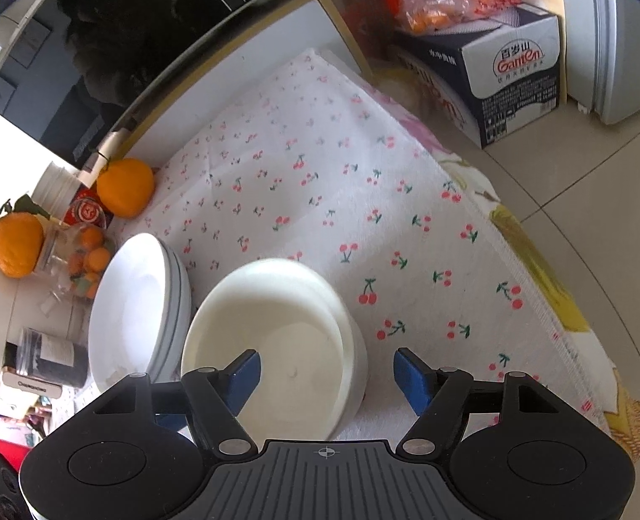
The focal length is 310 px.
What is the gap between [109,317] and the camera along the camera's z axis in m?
0.306

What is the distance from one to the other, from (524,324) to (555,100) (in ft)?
2.080

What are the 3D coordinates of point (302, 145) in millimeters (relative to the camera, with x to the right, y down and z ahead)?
(-17, -114, 297)

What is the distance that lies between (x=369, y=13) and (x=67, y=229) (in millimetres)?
732

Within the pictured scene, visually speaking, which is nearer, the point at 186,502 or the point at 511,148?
the point at 186,502

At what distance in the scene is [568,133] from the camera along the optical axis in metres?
0.454

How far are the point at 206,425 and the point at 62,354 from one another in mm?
458

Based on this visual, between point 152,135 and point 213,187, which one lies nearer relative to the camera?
point 213,187

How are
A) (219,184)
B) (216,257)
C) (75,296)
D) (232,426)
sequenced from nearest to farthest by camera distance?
(232,426) < (216,257) < (219,184) < (75,296)

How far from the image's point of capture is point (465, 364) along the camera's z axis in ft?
0.493

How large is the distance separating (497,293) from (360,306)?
0.086 metres

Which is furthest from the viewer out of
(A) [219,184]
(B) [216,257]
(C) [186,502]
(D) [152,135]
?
(D) [152,135]

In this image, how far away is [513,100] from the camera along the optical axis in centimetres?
45.4

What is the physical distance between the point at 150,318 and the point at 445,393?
288 millimetres

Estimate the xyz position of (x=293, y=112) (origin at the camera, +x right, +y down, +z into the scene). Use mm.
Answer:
(-31, -171, 334)

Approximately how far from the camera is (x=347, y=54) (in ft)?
1.455

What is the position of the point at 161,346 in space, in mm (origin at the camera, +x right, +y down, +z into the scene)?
(-126, 67, 219)

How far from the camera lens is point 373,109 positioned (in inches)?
10.41

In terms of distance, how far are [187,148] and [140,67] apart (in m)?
0.158

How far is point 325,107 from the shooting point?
303 millimetres

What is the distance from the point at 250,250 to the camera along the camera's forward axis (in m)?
0.269

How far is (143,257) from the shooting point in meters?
0.300

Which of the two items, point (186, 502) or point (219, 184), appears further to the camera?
point (219, 184)
